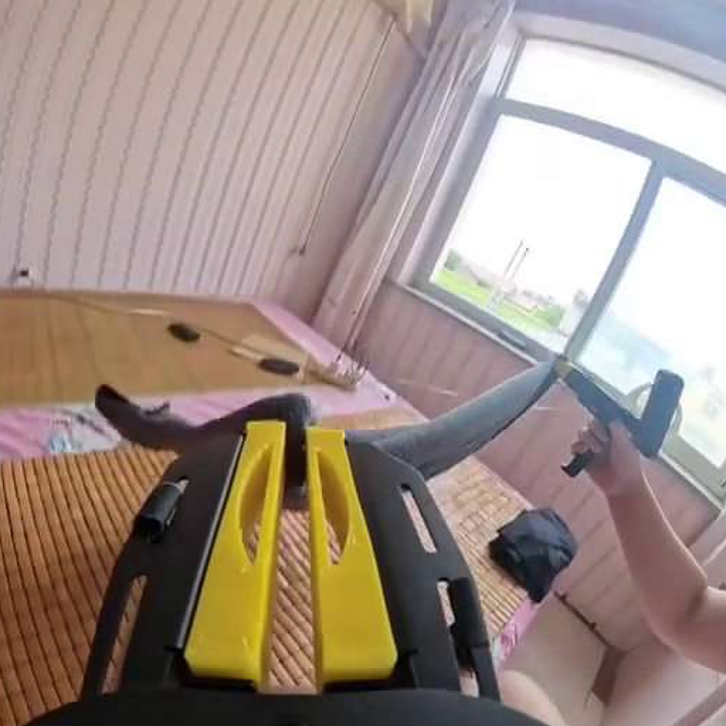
**Question:** How far does the camera sit from the spot at [214, 87]?
A. 3.32 meters
B. 1.58 meters
**Answer:** B. 1.58 meters

**Question:** is the camera less than 4 meters away from the spot at [618, 613]
A. No
B. Yes
**Answer:** B. Yes

**Question:** Depth reading at the spot at [9, 210]?
A. 0.33 meters
B. 0.17 meters
C. 1.22 meters
D. 0.64 meters
**Answer:** C. 1.22 meters

**Question:** Who is nearer to the camera, the spot at [136, 189] or the spot at [434, 393]?
A. the spot at [434, 393]
B. the spot at [136, 189]
**Answer:** B. the spot at [136, 189]

**Question:** Using depth, how far is the spot at [485, 372] from the spot at [136, 189]?
A. 3.21 meters
B. 2.02 meters
**Answer:** B. 2.02 meters

**Question:** Range to the spot at [485, 372]?
A. 2.21 meters
B. 1.21 meters
C. 0.66 meters
**Answer:** A. 2.21 meters

**Question:** How far apart are the spot at [214, 87] and the spot at [9, 210] in real space, point to point?
A. 1.08 meters
B. 0.50 meters
C. 0.23 meters
**Answer:** A. 1.08 meters

**Question:** Checking: how far is the spot at [620, 637] from my camera right now?
A. 1.60 meters
B. 2.95 meters
**Answer:** A. 1.60 meters

